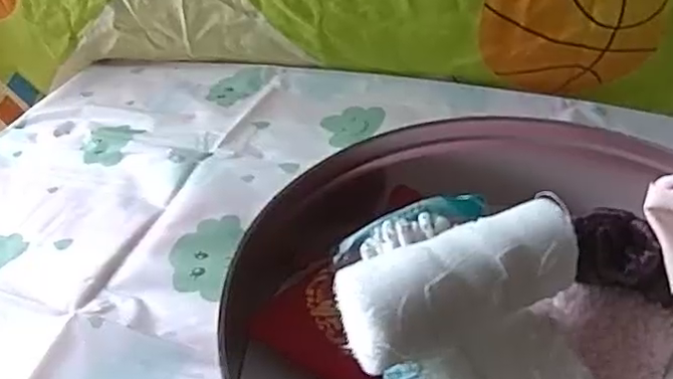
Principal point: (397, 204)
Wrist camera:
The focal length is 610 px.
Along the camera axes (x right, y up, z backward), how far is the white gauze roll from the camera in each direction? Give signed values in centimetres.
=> (0.9, -2.4, -17.5)
